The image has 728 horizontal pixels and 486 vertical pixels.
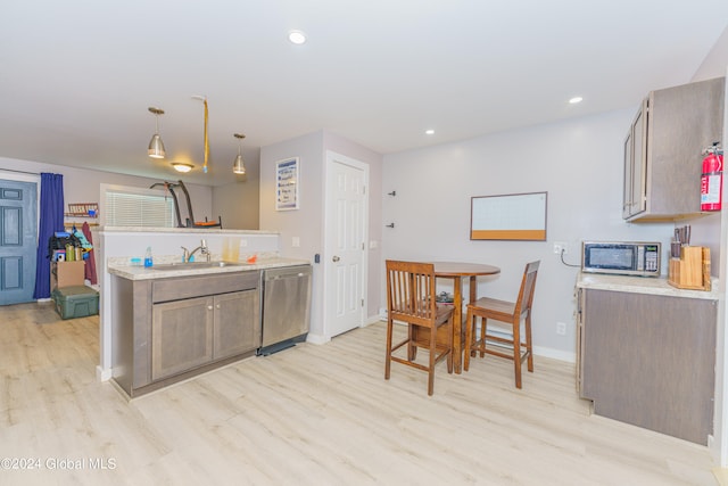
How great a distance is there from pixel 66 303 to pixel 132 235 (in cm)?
267

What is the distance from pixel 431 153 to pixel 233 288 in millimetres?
2792

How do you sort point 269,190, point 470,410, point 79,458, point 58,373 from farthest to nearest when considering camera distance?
point 269,190 → point 58,373 → point 470,410 → point 79,458

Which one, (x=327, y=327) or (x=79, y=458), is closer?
(x=79, y=458)

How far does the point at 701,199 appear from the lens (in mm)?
1696

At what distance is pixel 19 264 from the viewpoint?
4941mm

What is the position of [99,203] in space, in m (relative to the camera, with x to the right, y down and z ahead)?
(-4.99, -0.75, 5.69)

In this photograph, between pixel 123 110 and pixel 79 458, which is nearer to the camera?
pixel 79 458

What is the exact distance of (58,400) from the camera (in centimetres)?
214

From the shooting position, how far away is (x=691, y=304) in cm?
172

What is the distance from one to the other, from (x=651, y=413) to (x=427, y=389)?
1.36 metres

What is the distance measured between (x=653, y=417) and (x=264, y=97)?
11.7 feet

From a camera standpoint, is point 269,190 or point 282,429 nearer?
point 282,429

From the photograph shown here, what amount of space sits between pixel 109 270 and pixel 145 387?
96 centimetres

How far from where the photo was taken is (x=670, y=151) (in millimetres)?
1827

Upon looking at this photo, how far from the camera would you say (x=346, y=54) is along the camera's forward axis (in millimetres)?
1968

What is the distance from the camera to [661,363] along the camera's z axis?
70.6 inches

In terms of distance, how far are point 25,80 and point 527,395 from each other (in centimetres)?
455

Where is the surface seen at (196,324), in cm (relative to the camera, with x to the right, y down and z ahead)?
(-136, 66, 244)

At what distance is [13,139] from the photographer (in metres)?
3.83

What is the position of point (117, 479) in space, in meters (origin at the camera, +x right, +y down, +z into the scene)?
(-1.20, 1.15, 1.47)

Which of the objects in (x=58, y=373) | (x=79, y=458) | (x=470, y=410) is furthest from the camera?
(x=58, y=373)

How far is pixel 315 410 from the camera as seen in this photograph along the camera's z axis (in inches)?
82.0
